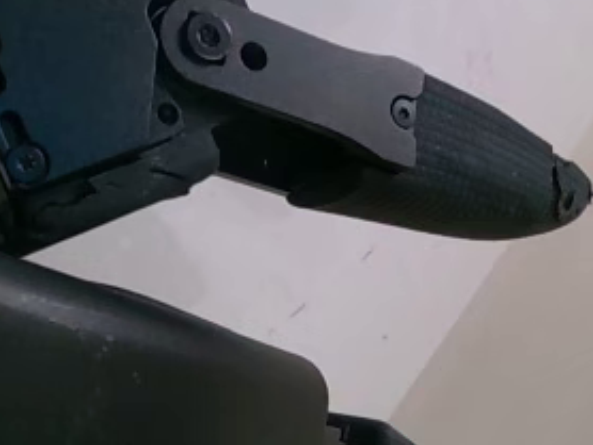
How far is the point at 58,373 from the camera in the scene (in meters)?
0.066

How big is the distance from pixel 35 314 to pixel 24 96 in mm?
22

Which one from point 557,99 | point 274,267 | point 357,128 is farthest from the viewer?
point 557,99

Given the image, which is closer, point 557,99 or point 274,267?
point 274,267

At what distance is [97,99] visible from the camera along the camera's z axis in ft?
0.260

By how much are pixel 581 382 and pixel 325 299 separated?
333 millimetres

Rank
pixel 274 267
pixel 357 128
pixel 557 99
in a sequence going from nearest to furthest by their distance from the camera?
1. pixel 357 128
2. pixel 274 267
3. pixel 557 99

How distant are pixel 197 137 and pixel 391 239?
294 mm

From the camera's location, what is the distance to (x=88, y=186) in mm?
80

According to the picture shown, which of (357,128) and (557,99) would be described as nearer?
(357,128)

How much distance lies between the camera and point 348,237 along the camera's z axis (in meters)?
0.348

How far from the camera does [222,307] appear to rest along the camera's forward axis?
0.983 feet

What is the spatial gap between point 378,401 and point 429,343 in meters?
0.044

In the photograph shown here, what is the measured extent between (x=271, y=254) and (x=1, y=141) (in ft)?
0.778

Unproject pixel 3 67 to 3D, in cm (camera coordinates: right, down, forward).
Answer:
(-2.7, -1.4, 7.5)

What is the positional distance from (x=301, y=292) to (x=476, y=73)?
0.116 m

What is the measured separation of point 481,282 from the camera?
1.575 ft

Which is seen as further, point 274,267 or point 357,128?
point 274,267

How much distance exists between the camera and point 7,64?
2.96 inches

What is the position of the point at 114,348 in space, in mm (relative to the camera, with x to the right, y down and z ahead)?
(-15, 10, 69)

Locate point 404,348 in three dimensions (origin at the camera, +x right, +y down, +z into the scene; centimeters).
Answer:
(5.5, 6.3, 43.7)

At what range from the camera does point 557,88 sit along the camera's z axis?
1.359 ft

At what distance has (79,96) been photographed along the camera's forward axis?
0.078 metres
